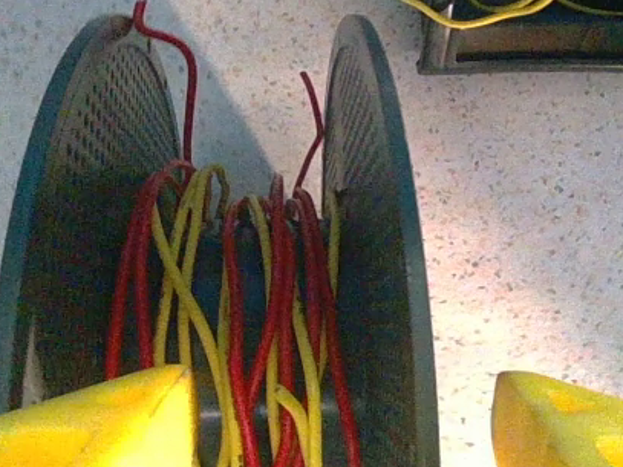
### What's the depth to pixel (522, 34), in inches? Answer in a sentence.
Relative to the camera, pixel (522, 34) sits at a depth of 10.0in.

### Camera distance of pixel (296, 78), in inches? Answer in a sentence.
In this image, the depth of pixel (296, 78) is roughly 11.4in.

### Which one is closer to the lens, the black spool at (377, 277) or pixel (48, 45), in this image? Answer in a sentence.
Comparing how far the black spool at (377, 277) and pixel (48, 45) are from the camera, the nearer is the black spool at (377, 277).

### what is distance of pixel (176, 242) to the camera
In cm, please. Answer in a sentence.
Relative to the camera, pixel (176, 242) sits at a depth of 14.5cm.

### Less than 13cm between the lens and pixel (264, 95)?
no

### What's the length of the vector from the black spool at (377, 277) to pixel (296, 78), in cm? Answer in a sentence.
The straight-line distance between the black spool at (377, 277) and pixel (296, 78) is 19.3cm.

